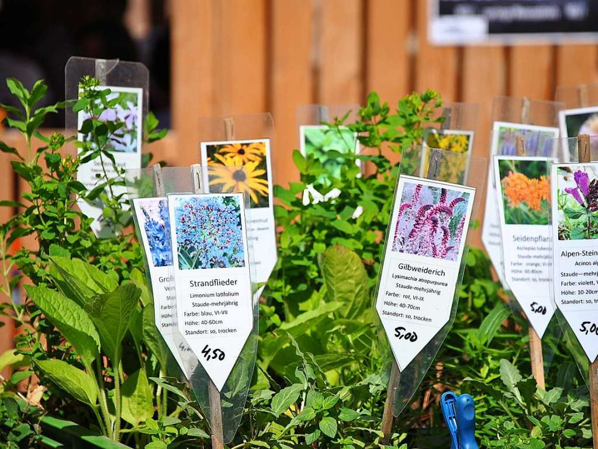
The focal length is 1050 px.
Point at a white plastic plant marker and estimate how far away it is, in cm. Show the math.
Pixel: (211, 278)
Edges: (206, 193), (220, 389)
Apparent span = sqrt((220 - 206)^2 + (389 - 193)^2) = 196 px
Actual span: about 19.1 cm
Depth = focal length * actual span / apparent span = 1050 * 19.1 / 196 = 102.3 cm
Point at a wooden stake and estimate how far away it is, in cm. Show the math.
Pixel: (395, 367)
Edges: (383, 442), (436, 150)
Apparent span = sqrt((436 - 383)^2 + (442 - 150)^2) = 297 px
Actual span: about 29.3 cm
Depth = focal length * actual span / apparent span = 1050 * 29.3 / 297 = 103.6 cm
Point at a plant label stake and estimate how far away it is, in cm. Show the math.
Pixel: (419, 268)
Edges: (386, 443), (441, 151)
Apparent span = sqrt((441 - 386)^2 + (443 - 151)^2) = 297 px
Actual span: about 29.3 cm
Depth = focal length * actual span / apparent span = 1050 * 29.3 / 297 = 103.6 cm
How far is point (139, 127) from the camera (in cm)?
125.6
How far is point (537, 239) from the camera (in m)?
1.153
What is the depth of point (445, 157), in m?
1.049
